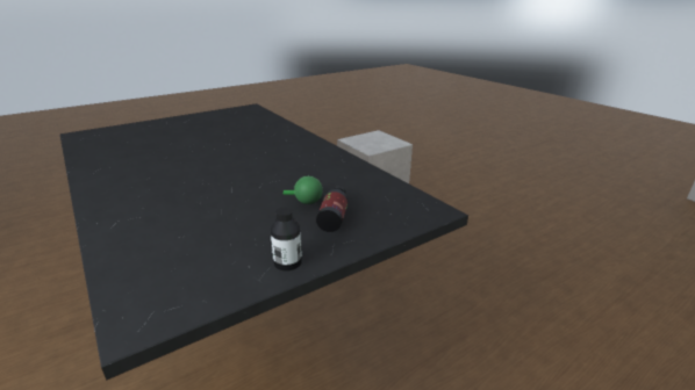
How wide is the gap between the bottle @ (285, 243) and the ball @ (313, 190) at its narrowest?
7 inches.

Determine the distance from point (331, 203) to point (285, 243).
7 inches.

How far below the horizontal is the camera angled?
27 degrees.

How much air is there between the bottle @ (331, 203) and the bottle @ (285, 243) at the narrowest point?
4 inches.

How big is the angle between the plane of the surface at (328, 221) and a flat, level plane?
90 degrees.

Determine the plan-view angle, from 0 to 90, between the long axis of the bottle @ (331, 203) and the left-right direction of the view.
82 degrees.

